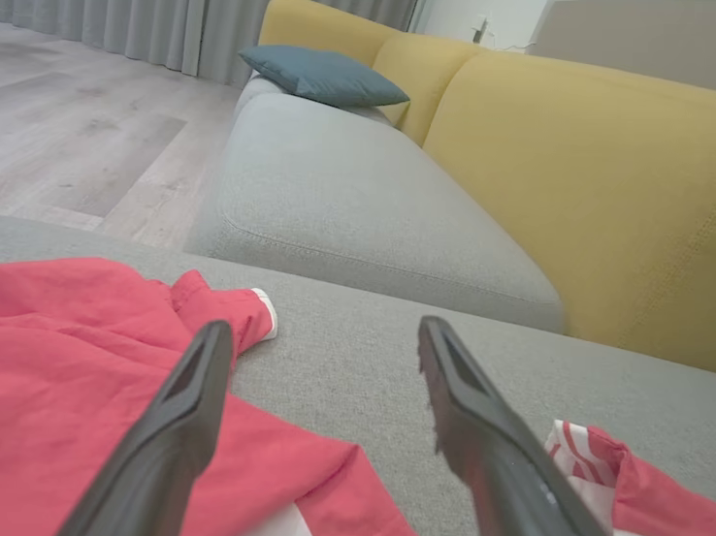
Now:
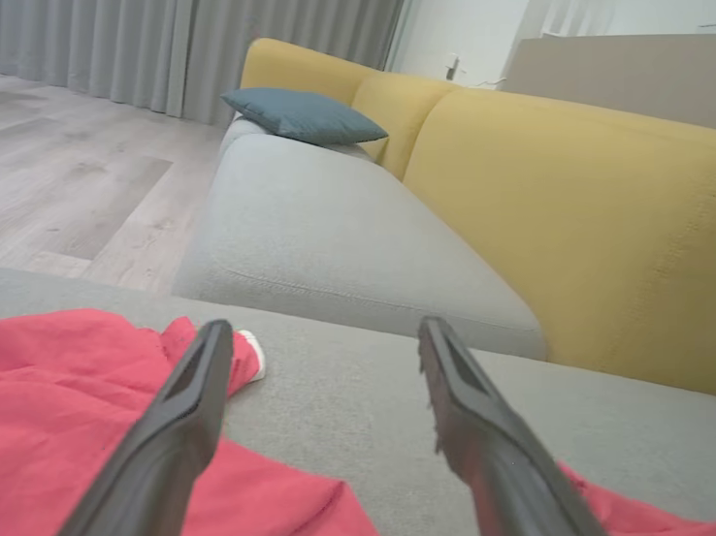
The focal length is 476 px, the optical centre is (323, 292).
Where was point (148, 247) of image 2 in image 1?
[161, 207]
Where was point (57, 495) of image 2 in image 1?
[57, 447]
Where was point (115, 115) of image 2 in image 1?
[130, 72]
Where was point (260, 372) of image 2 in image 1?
[272, 331]
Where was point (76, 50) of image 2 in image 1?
[90, 3]
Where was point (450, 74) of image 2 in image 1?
[477, 36]
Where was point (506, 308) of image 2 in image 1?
[526, 280]
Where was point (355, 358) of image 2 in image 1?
[370, 322]
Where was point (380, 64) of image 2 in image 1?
[404, 24]
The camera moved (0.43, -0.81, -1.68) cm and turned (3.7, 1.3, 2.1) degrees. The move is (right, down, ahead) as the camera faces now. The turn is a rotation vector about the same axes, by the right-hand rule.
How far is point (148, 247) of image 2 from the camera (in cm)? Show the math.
Same point in image 1: (161, 207)
Lens distortion: small
Corrected for the turn = (161, 207) rotated by (-3.7, -1.3, -2.1) degrees = (148, 244)
Disparity in y = 244 − 247 = -3 px, too small to triangulate
Depth by eye ≈ 138.1 cm
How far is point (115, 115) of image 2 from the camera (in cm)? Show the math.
Same point in image 1: (130, 72)
Lens distortion: small
Corrected for the turn = (130, 72) rotated by (-3.7, -1.3, -2.1) degrees = (115, 114)
Disparity in y = 114 − 115 = -1 px, too small to triangulate
Depth by eye ≈ 294.1 cm
